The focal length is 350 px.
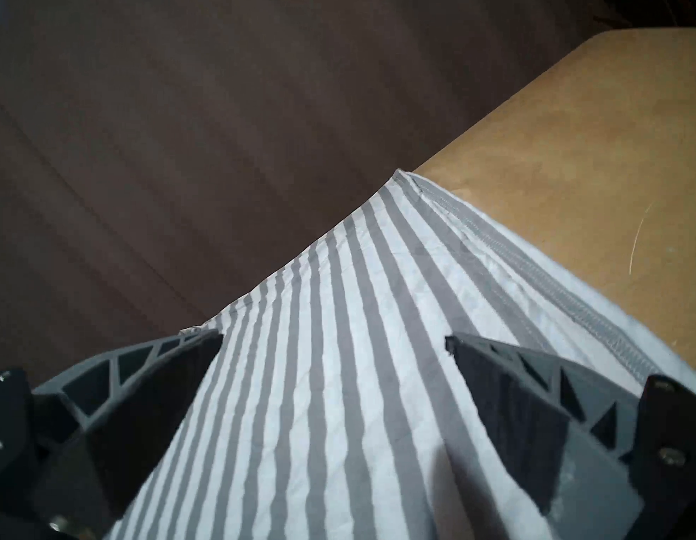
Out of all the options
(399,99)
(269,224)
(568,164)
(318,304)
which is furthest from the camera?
(269,224)

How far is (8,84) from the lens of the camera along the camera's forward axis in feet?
2.378

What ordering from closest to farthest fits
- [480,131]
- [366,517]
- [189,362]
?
[189,362] < [366,517] < [480,131]

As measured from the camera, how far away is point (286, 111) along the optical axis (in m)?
0.863

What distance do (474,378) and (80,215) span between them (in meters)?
1.214

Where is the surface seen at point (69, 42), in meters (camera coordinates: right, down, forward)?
(-0.738, -0.591, 0.703)

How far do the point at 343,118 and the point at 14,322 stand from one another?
1.414 m

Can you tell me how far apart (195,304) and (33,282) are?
23.27 inches

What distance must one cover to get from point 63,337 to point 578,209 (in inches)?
60.83

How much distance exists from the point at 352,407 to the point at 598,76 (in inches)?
15.64

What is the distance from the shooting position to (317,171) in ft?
3.137

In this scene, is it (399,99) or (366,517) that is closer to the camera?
(366,517)

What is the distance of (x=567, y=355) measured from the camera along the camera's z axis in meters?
0.161

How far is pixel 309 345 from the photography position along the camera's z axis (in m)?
0.315

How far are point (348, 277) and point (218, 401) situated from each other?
0.607 feet

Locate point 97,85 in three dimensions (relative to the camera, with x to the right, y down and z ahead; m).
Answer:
(-0.670, -0.485, 0.770)

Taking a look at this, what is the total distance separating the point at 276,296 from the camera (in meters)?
0.432

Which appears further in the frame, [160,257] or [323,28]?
[160,257]

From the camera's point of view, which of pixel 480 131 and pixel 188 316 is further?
pixel 188 316

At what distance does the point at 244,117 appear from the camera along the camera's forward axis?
85.8 centimetres

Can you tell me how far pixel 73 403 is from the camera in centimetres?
6.1

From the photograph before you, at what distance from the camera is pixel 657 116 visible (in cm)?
21.8

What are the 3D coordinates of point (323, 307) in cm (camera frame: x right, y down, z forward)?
(-2.4, 3.8, 34.5)
